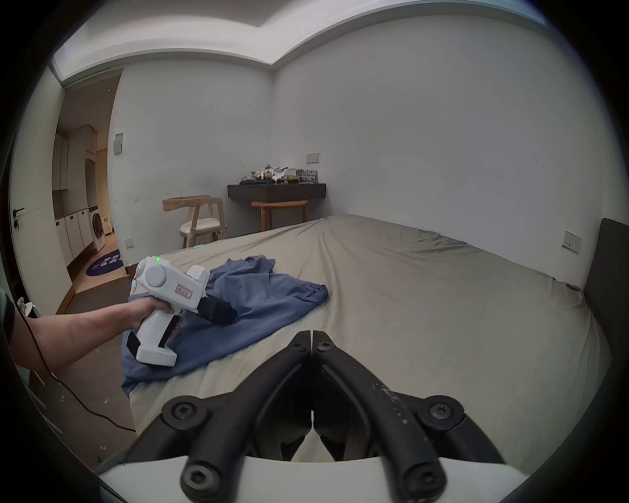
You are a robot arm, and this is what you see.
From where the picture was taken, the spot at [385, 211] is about 51 inches away.
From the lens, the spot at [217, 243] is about 33 inches away.
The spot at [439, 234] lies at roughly 41 inches from the camera.
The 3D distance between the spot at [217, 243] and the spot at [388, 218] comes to 45 inches.
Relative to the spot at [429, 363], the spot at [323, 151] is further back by 51 inches.
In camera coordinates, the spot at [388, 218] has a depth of 51 inches.
